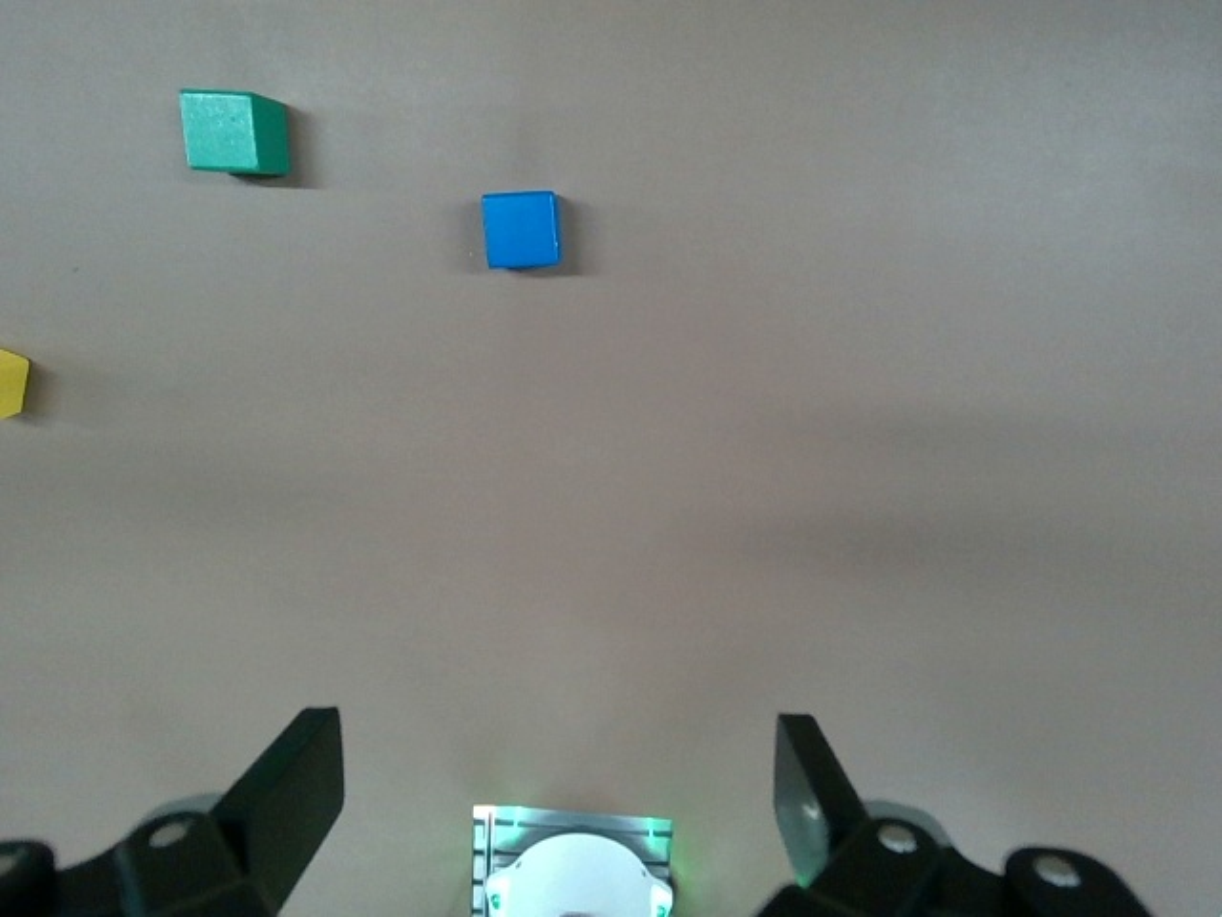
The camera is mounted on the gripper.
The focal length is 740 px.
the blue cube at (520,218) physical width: 2.0 inches
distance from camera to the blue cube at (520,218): 19.6 inches
